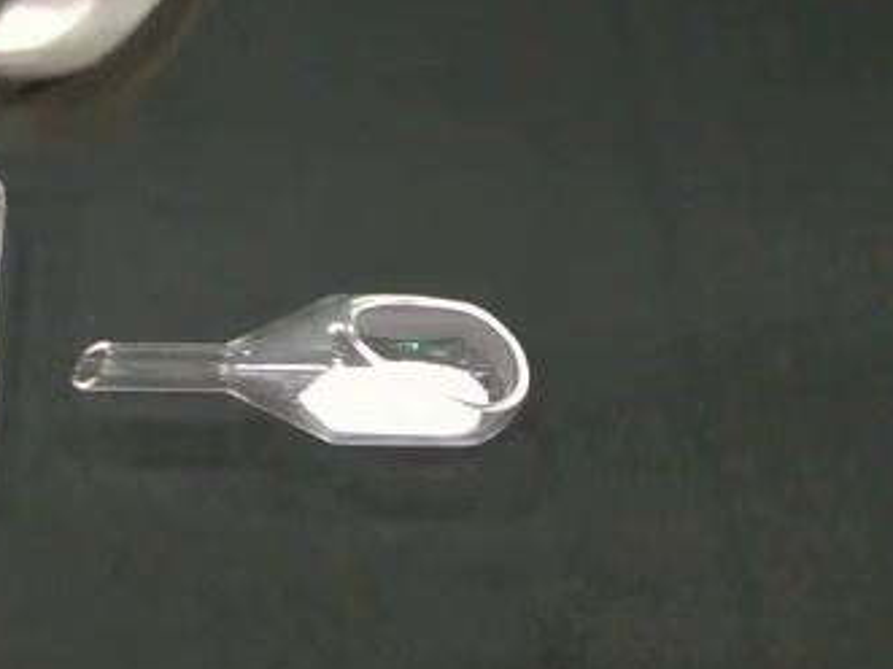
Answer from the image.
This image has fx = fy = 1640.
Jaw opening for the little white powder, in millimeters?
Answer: 18
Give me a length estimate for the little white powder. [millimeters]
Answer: 46
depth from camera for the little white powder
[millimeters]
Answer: 394
